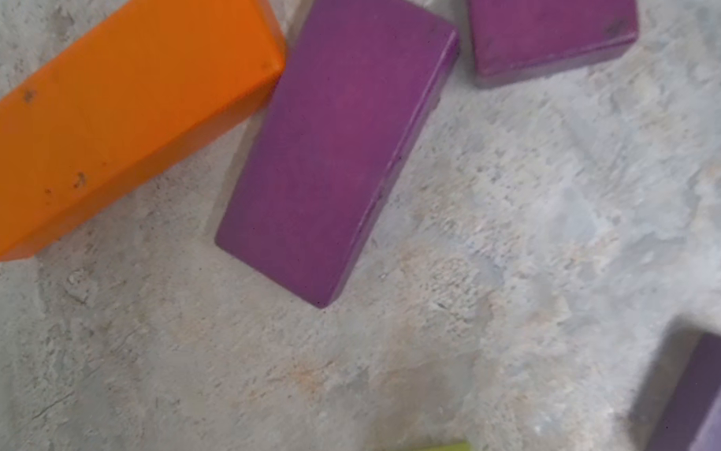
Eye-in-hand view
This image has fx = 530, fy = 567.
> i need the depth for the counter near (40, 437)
14.3 cm, roughly.
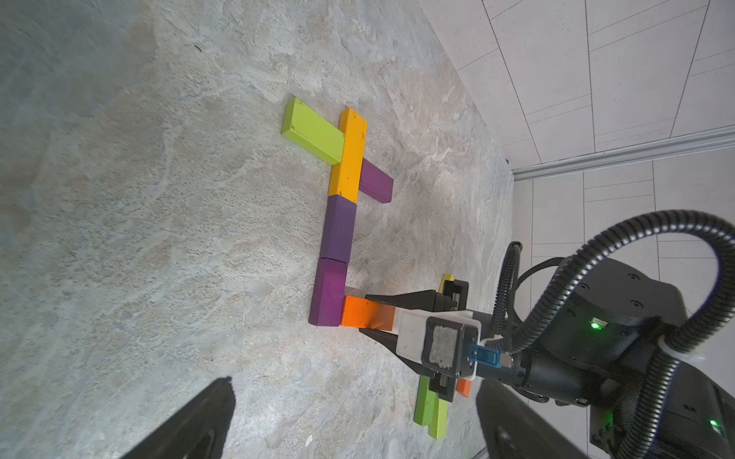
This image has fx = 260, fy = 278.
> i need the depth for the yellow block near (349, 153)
26.4 cm, roughly.
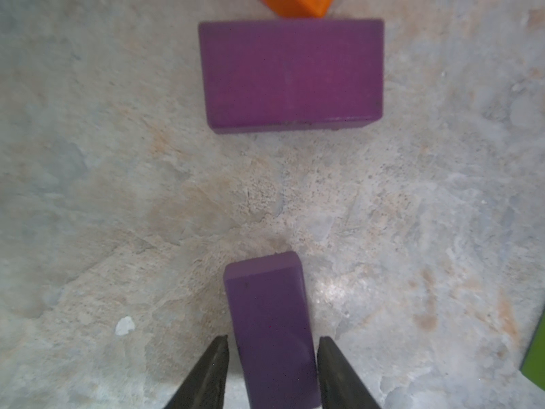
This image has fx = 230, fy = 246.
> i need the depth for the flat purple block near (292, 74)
7.5 cm, roughly.
